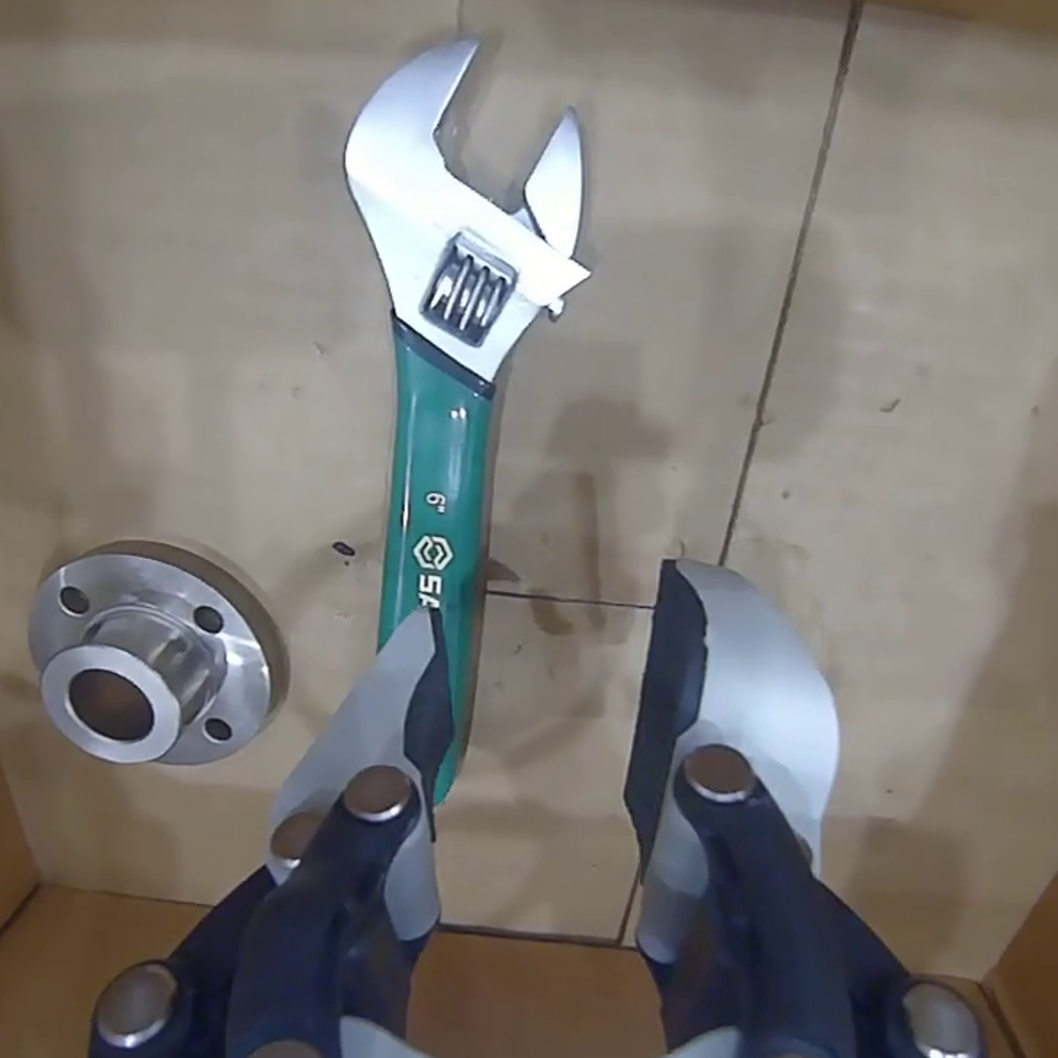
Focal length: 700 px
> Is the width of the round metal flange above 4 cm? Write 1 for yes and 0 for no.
1
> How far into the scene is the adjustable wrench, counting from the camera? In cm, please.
Looks like 13.3 cm.
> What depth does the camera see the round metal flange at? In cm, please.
The camera is 14.3 cm from the round metal flange.
